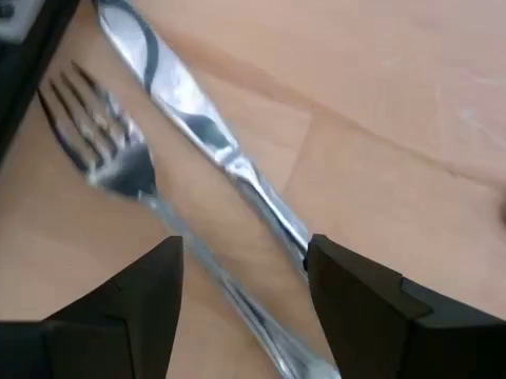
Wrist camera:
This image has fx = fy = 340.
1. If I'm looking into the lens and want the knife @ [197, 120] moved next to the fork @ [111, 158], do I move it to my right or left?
right
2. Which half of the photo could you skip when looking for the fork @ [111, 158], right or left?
right
